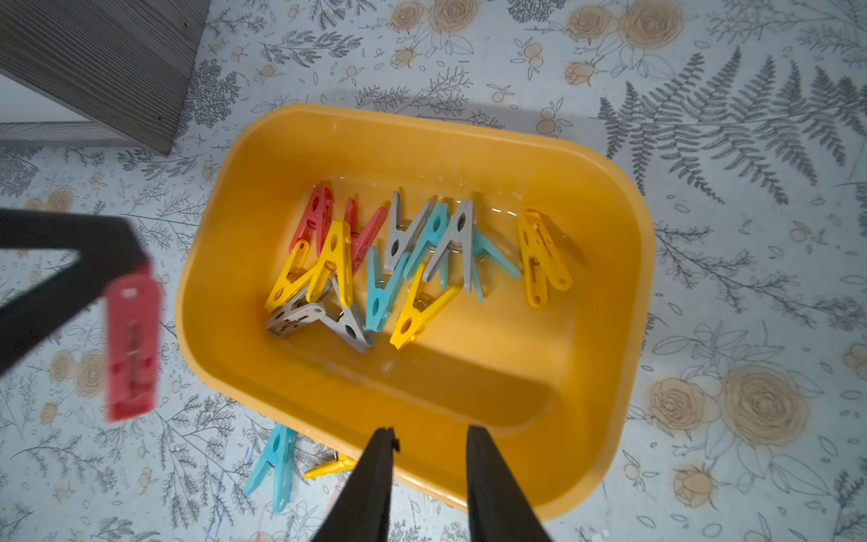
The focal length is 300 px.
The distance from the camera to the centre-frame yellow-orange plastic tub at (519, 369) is 19.5 cm.
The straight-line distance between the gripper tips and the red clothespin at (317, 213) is 18.8 cm.
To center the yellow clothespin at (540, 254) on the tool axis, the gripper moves 6.7 cm right and 1.3 cm up.
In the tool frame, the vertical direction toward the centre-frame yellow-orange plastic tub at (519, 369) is down.
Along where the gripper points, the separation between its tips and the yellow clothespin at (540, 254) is 10.9 cm.
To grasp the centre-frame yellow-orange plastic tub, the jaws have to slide right.
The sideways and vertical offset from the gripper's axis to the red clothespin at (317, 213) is 8.8 cm left and 2.0 cm up.
